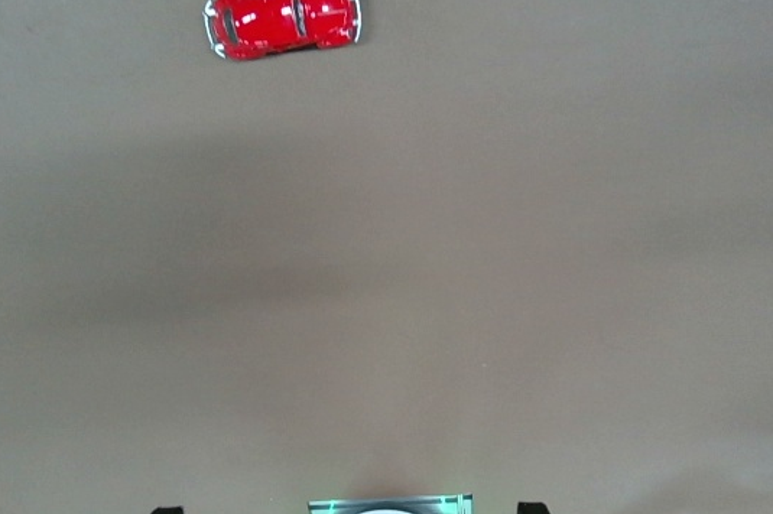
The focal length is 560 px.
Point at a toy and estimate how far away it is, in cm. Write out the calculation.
Pixel: (314, 15)
Opposite edges: (206, 30), (359, 8)
Size in pixels = √((359 − 206)² + (30 − 8)²) = 155 px
Physical size ≈ 11.9 cm
Distance = focal length × physical size / size in pixels = 560 × 11.9 / 155 = 43.0 cm
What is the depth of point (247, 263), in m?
0.526
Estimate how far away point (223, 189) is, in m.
0.492
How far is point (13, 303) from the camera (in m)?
0.552
